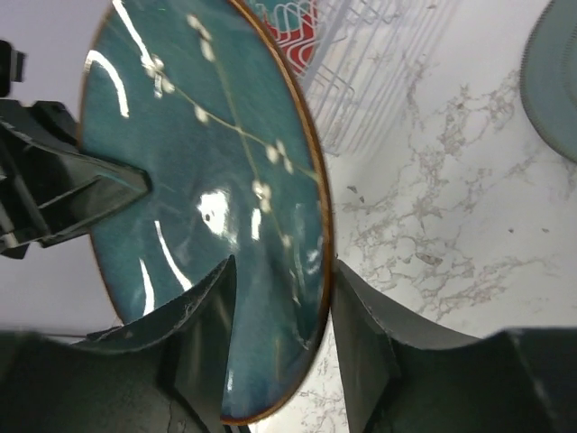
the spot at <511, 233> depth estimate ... 0.280 m
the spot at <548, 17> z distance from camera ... 0.286 m
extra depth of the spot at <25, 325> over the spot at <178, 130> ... 0.544 m
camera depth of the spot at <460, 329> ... 0.288 m
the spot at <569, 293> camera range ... 0.243 m
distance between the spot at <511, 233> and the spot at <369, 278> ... 0.137 m
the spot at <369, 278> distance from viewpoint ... 0.365 m
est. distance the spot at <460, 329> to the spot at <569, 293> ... 0.080 m
